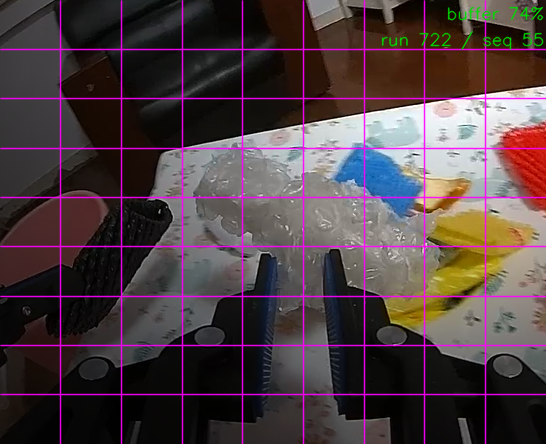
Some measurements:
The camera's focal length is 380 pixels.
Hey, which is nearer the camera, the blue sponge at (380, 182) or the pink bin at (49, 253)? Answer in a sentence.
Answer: I'd say the blue sponge.
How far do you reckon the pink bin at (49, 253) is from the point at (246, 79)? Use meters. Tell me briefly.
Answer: Roughly 0.96 m in a straight line.
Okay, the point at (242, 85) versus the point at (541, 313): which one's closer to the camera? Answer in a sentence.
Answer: It looks like the point at (541, 313) is nearer.
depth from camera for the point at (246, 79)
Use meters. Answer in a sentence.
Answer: Its depth is about 1.24 m.
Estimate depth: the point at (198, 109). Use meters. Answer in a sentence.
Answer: I'd say 1.22 m.
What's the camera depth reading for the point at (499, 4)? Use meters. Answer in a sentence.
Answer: I'd say 1.21 m.
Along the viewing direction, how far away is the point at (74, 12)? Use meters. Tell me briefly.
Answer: Close to 1.31 m.
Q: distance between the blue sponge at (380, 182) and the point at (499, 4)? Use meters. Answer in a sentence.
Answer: That's roughly 1.58 m.
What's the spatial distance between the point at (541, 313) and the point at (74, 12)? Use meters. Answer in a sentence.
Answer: I'd say 1.79 m.
